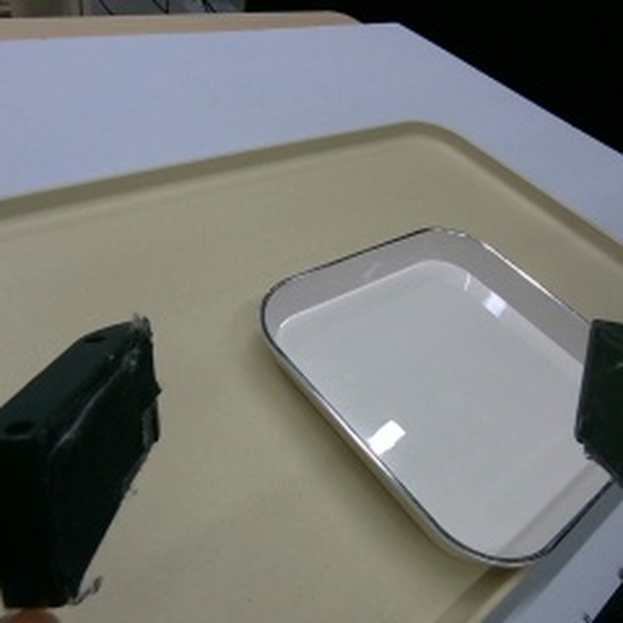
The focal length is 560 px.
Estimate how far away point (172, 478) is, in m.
0.197
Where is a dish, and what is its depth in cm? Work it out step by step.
Location: (437, 390)
Edges: (356, 255), (582, 512)
Size in pixels = √((582 − 356)² + (512 − 255)²) = 342 px
True size ≈ 15.7 cm
Distance from the camera = focal length × true size ÷ size in pixels = 560 × 15.7 ÷ 342 = 25.7 cm
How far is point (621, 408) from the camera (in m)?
0.083
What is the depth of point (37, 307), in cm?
23.9
